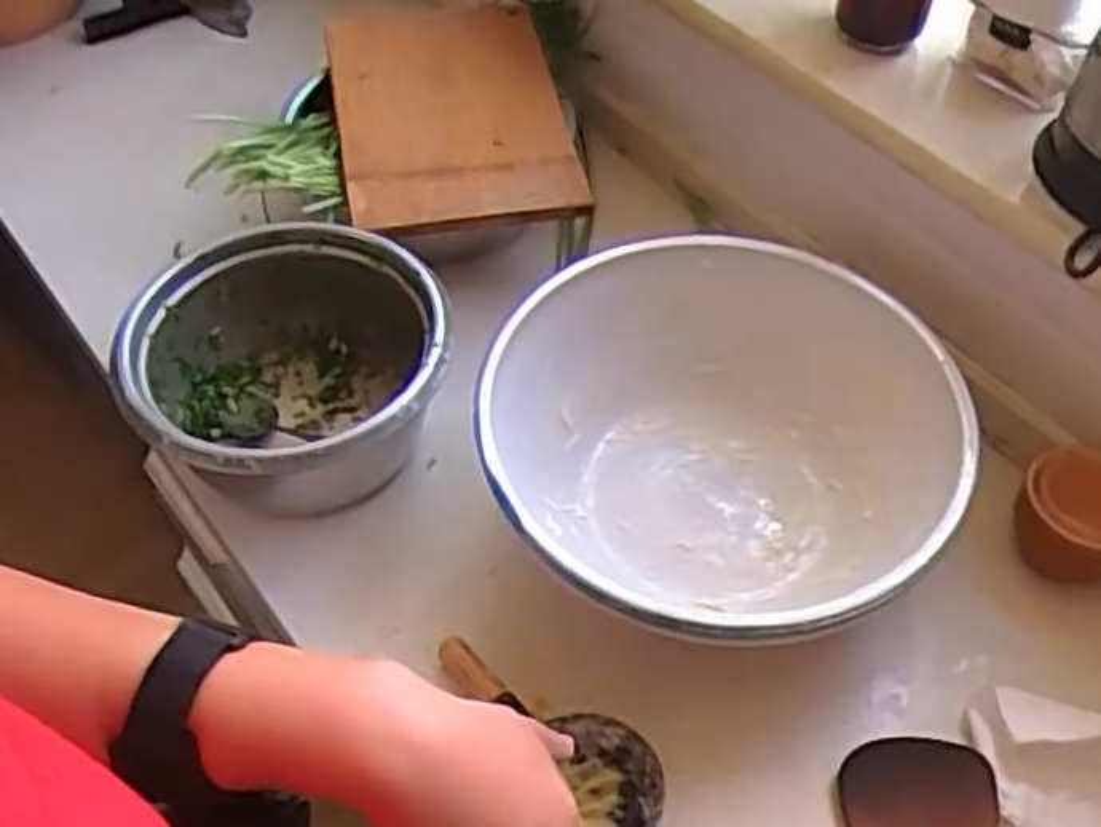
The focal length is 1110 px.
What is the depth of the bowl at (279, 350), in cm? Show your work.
Endpoints: (110, 363), (448, 363)
Actual span ≈ 25.9 cm
Span in pixels = 448 − 110 = 338 px
Distance = focal length × actual span ÷ span in pixels = 1110 × 25.9 ÷ 338 = 85.1 cm
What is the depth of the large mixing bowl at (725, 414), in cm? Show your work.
Endpoints: (473, 436), (980, 436)
Actual span ≈ 36.4 cm
Span in pixels = 980 − 473 = 507 px
Distance = focal length × actual span ÷ span in pixels = 1110 × 36.4 ÷ 507 = 79.7 cm
